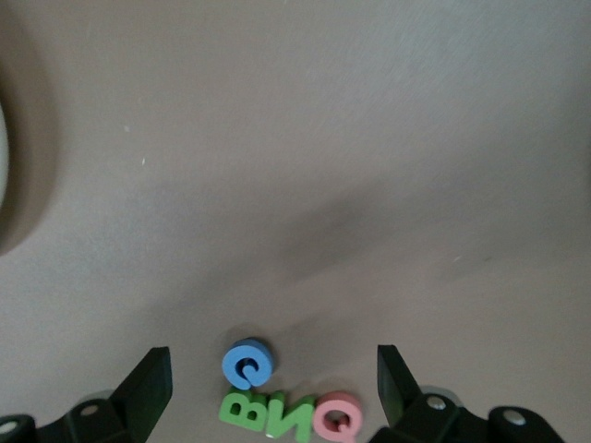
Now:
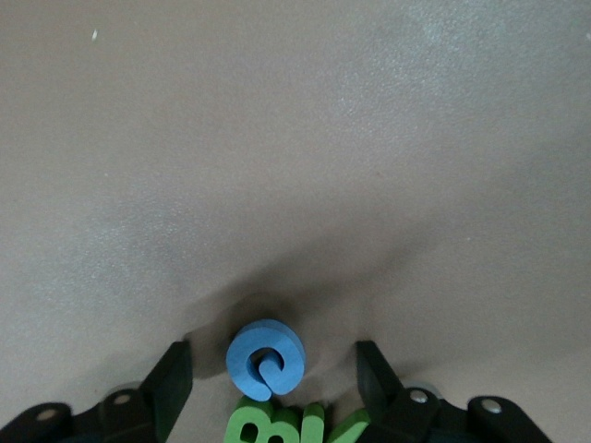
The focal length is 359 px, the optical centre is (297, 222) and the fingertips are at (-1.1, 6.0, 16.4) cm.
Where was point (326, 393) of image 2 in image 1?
[285, 385]
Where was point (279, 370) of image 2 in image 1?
[255, 371]
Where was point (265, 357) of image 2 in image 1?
[247, 363]
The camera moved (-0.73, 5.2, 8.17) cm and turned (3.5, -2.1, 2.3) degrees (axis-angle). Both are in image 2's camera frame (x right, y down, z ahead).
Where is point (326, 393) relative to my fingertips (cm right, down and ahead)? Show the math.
In image 1: (285, 385)
Lens distortion: small
With the camera's turn undone = (285, 385) rotated by (-3.5, 2.1, -2.3) degrees = (305, 412)
Shift in x = 305 - 326 = -21 px
Pixels from centre = 305 - 297 = 8 px
Depth = (focal length · move right - pixels from centre · move ahead) / shift = (359 · (-0.73) - 8 · 8.17) / (-21) = (-262.07 - 65.36) / (-21) = -327.43 / (-21) = 15.6 cm
Right of the camera = (x - centre x) · depth / focal length = (326 - 297) · 15.6 / 359 = 1.3 cm
Down from the camera = (y - centre y) · depth / focal length = (393 - 222) · 15.6 / 359 = 7.4 cm
Offset = (right, down, depth) - fingertips = (1.3, 7.4, 15.6) - (-1.1, 6.0, 16.4) = (2.4, 1.4, -0.8) cm
Would closing now pinch that exact spot? maybe
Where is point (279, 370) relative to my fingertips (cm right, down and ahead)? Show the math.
In image 1: (255, 371)
Lens distortion: small
With the camera's turn undone = (255, 371) rotated by (-3.5, 2.1, -2.3) degrees = (274, 398)
Shift in y = 398 - 370 = 28 px
Pixels from centre = 398 - 222 = 176 px
Depth = (focal length · move down - pixels from centre · move ahead) / shift = (359 · 5.2 - 176 · 8.17) / 28 = (1866.8 - 1437.92) / 28 = 428.88 / 28 = 15.3 cm
Right of the camera = (x - centre x) · depth / focal length = (279 - 297) · 15.3 / 359 = -0.8 cm
Down from the camera = (y - centre y) · depth / focal length = (370 - 222) · 15.3 / 359 = 6.3 cm
Offset = (right, down, depth) - fingertips = (-0.8, 6.3, 15.3) - (-1.1, 6.0, 16.4) = (0.3, 0.3, -1.1) cm
Would closing now pinch that exact spot? yes
